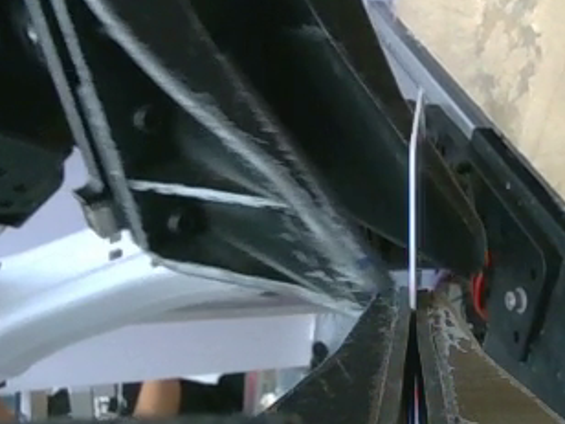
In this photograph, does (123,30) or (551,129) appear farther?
(551,129)

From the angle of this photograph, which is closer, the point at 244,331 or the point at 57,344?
the point at 57,344

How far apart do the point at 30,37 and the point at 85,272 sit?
0.205 metres

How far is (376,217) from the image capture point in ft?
0.631

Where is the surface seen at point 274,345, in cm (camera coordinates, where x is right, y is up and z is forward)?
(-0.5, -14.1, 86.8)

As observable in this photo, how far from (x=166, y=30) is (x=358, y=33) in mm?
46

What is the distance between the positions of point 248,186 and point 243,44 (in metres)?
0.039

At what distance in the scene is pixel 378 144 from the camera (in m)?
0.186

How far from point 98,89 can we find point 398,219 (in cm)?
7.8

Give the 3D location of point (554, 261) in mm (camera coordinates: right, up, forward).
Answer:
(135, -25, 382)

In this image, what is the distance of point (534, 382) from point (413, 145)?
10.55 inches

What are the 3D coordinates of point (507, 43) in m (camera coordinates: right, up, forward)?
(0.129, 0.097, 0.441)

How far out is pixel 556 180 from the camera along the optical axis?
1.283 feet

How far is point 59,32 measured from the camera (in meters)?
0.204

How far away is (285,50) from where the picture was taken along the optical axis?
7.90 inches

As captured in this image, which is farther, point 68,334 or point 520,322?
point 68,334

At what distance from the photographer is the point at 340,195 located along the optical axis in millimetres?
199

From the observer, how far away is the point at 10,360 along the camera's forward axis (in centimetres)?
50.3

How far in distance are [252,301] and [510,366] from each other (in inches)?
16.51

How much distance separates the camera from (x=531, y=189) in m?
0.413

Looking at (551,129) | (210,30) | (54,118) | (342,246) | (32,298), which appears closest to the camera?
(342,246)

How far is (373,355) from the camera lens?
10.3cm

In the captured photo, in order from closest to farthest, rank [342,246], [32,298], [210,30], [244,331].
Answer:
1. [342,246]
2. [210,30]
3. [32,298]
4. [244,331]
